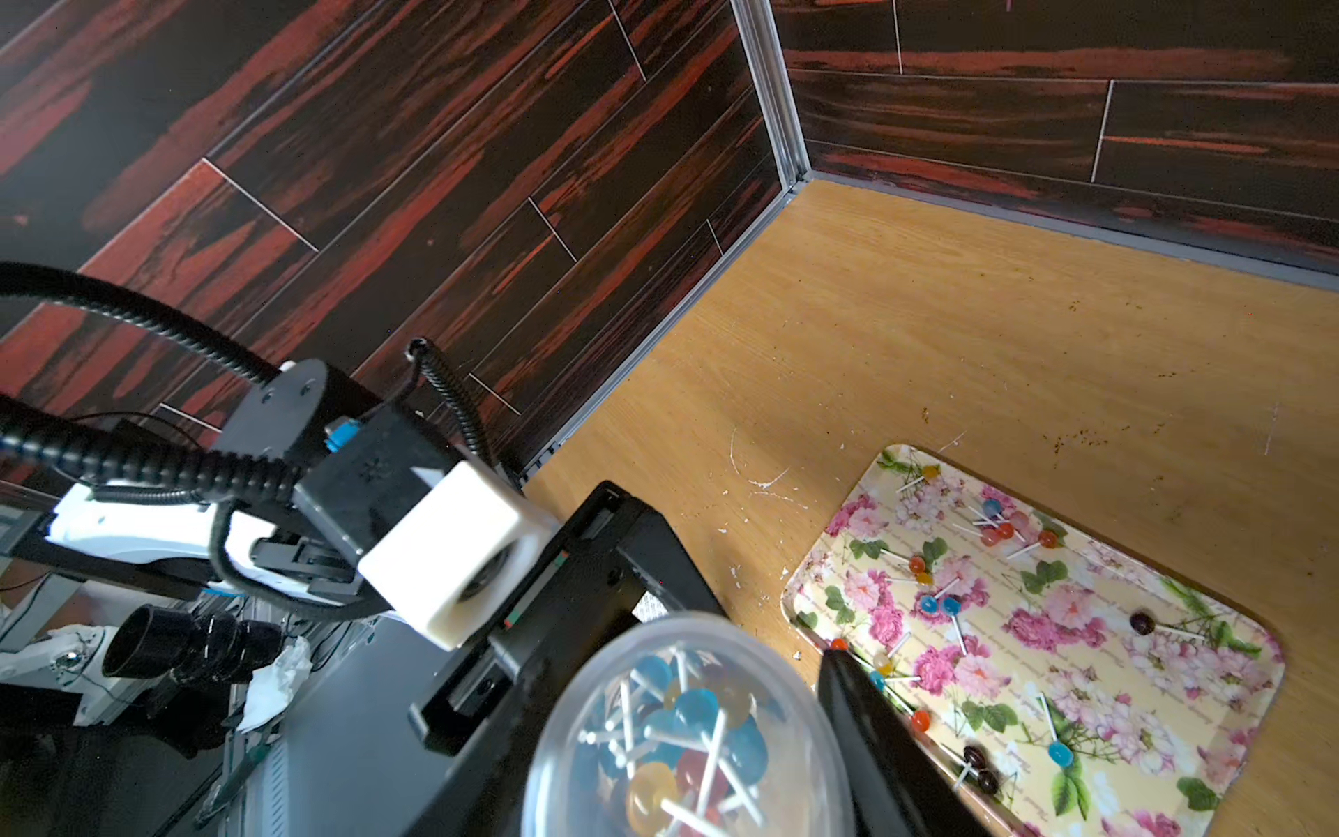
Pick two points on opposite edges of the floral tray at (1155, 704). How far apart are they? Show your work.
Actual size ~ 18.4 cm
Edge pixels: (977, 747), (1087, 535)
Size in the image = sqrt((1087 - 977)**2 + (747 - 535)**2) = 239 px
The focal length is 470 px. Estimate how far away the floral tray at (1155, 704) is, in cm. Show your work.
Depth = focal length * actual size / size in the image = 470 * 18.4 / 239 = 36.2 cm
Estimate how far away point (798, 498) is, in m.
0.531
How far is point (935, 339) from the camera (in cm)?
55.4
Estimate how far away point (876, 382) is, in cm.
55.9
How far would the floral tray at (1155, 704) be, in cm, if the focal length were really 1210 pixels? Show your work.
Depth = focal length * actual size / size in the image = 1210 * 18.4 / 239 = 93.2 cm
